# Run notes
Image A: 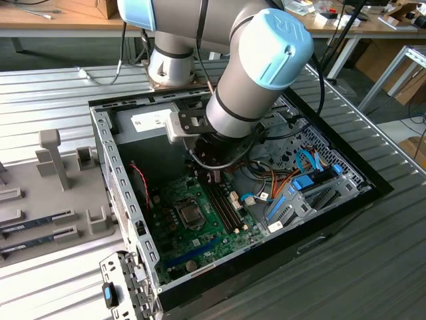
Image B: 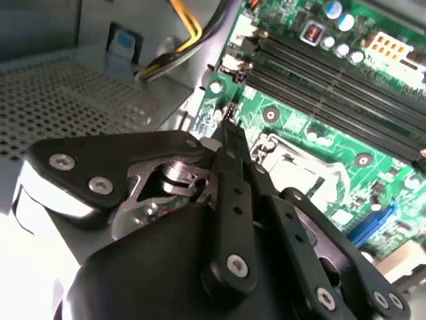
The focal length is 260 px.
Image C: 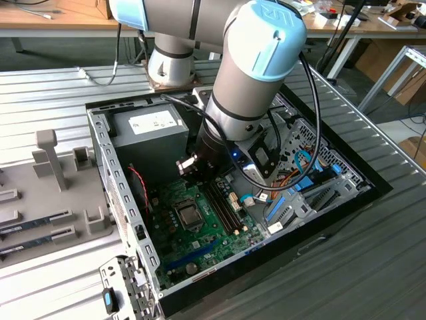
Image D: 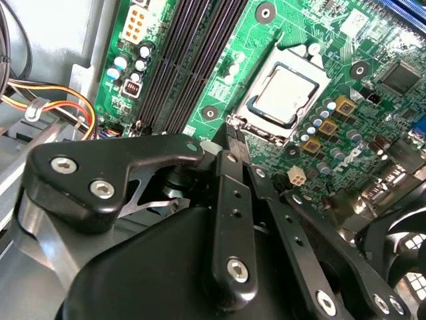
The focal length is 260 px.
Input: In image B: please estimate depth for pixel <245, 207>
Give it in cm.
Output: About 8.9 cm from the camera.
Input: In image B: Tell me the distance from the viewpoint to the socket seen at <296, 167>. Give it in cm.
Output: It's 19.7 cm away.
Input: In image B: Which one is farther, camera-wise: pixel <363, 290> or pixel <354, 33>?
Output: Farther: pixel <354, 33>
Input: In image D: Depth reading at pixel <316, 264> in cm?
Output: Looks like 7.9 cm.
